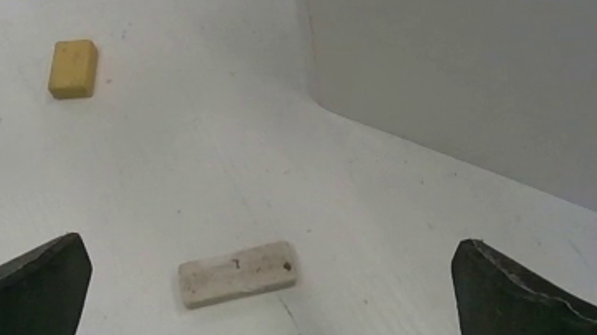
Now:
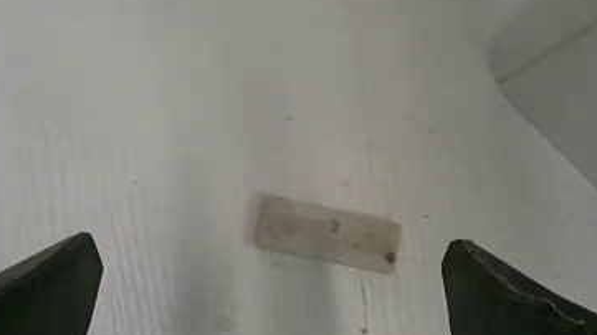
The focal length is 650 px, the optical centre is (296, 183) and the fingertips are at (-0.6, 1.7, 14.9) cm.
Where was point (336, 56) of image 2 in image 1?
[196, 155]
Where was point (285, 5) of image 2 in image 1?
[147, 140]
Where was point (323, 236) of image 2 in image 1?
[230, 274]
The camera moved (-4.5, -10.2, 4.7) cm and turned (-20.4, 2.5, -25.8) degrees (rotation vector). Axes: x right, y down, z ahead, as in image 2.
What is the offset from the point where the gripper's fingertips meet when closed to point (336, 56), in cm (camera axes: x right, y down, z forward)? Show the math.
Same point in image 1: (196, 155)
Lens distortion: small
Without the rotation = (196, 155) rotated by (20.4, -2.5, 25.8) degrees = (236, -138)
Disparity in y = -138 − 56 = -194 px
Pixels from centre = -138 − 183 = -321 px
Depth = (focal length × move down − pixels from centre × move ahead) / disparity = (650 × (-10.2) − (-321) × 4.7) / (-194) = (-6630 − (-1508.7)) / (-194) = -5121.3 / (-194) = 26.4 cm
Right of the camera = (x − centre x) × depth / focal length = (336 − 296) × 26.4 / 650 = 1.6 cm
Down from the camera = (y − centre y) × depth / focal length = (56 − 183) × 26.4 / 650 = -5.2 cm
Offset = (right, down, depth) − fingertips = (1.6, -5.2, 26.4) − (-0.6, 1.7, 14.9) = (2.2, -6.9, 11.5) cm
Is that point where the fingertips would close? no
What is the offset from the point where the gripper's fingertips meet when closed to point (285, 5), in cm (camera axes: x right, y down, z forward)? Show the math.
Same point in image 1: (147, 140)
Lens distortion: small
Without the rotation = (147, 140) rotated by (20.4, -2.5, 25.8) degrees = (193, -181)
Disparity in y = -181 − 5 = -186 px
Pixels from centre = -181 − 183 = -364 px
Depth = (focal length × move down − pixels from centre × move ahead) / disparity = (650 × (-10.2) − (-364) × 4.7) / (-186) = (-6630 − (-1710.8)) / (-186) = -4919.2 / (-186) = 26.4 cm
Right of the camera = (x − centre x) × depth / focal length = (285 − 296) × 26.4 / 650 = -0.4 cm
Down from the camera = (y − centre y) × depth / focal length = (5 − 183) × 26.4 / 650 = -7.2 cm
Offset = (right, down, depth) − fingertips = (-0.4, -7.2, 26.4) − (-0.6, 1.7, 14.9) = (0.2, -8.9, 11.5) cm
Is that point where the fingertips would close? no
